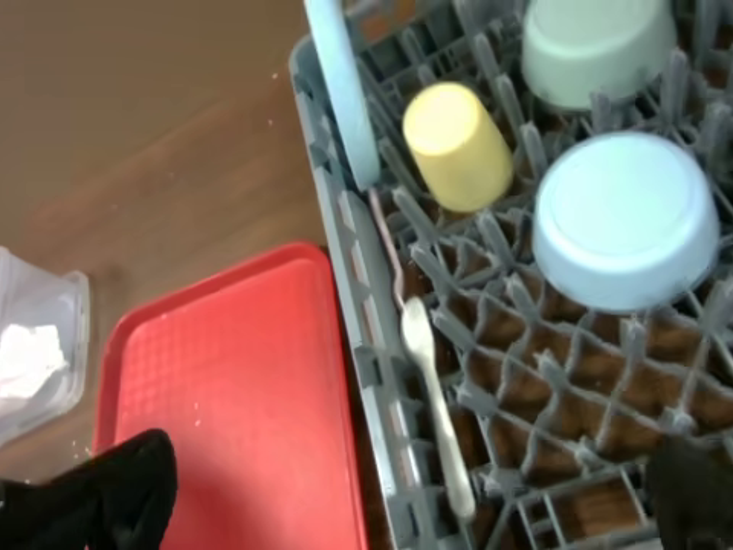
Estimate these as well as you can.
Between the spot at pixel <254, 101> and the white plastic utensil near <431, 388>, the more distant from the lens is the spot at pixel <254, 101>.
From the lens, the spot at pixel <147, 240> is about 650 millimeters away.
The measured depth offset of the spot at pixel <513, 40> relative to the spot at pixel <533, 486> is 145 millimeters.
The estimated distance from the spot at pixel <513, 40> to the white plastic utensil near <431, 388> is 349 millimeters.
